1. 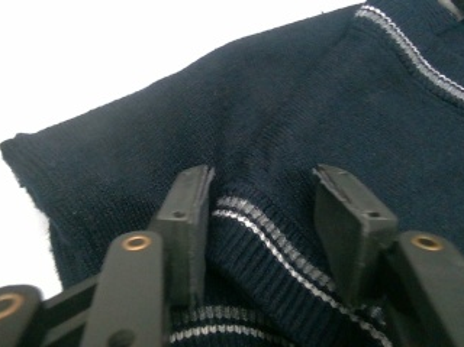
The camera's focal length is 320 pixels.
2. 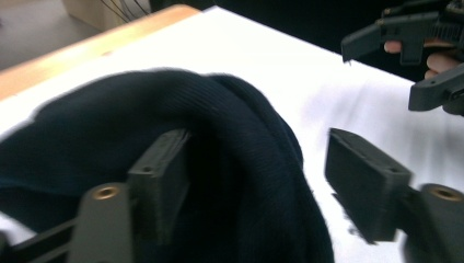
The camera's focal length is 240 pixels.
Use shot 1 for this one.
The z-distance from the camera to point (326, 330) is three inches.
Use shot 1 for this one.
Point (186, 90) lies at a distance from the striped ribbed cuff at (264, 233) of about three inches.
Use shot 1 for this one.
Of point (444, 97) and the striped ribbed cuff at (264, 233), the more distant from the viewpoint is point (444, 97).
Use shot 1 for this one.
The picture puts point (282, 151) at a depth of five inches.
